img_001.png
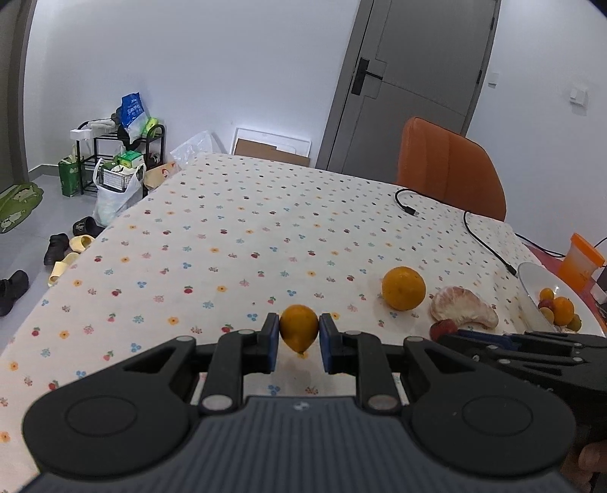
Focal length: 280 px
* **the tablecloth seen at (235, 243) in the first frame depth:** 263 mm
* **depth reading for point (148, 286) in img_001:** 191 mm
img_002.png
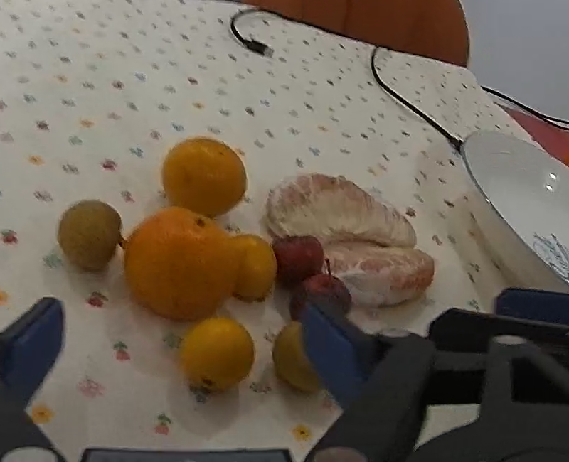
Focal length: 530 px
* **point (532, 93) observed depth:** 1163 mm
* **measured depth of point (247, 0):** 559 mm
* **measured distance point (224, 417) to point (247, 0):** 503 mm
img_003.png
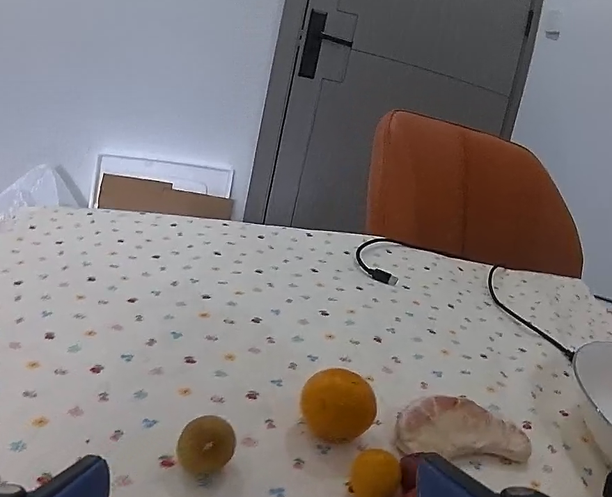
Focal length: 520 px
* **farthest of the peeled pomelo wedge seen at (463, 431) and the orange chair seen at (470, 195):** the orange chair
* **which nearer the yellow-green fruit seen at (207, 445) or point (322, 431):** the yellow-green fruit seen at (207, 445)
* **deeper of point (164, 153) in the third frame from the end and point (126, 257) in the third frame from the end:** point (164, 153) in the third frame from the end
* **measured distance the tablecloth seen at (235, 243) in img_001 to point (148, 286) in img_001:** 96 mm
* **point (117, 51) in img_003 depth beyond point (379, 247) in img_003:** 975 mm
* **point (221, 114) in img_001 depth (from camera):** 1515 mm
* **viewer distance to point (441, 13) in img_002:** 796 mm
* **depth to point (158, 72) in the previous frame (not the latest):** 348 mm
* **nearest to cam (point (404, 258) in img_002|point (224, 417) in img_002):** point (224, 417) in img_002
